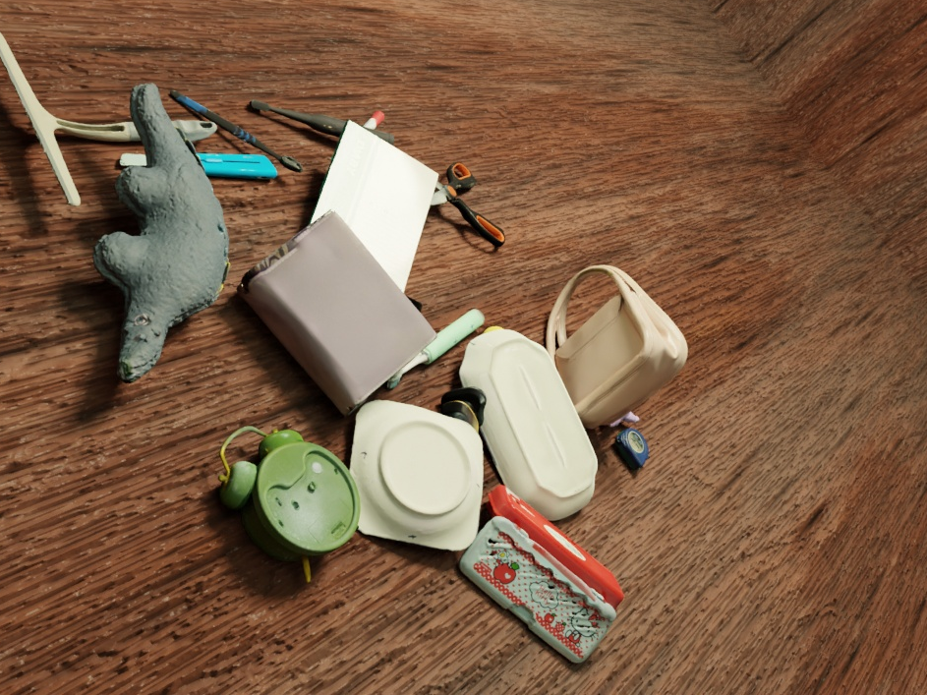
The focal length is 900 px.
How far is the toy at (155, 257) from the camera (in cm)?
94.5
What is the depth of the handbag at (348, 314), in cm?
104.6
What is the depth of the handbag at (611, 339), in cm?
130.0
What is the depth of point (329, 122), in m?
1.25
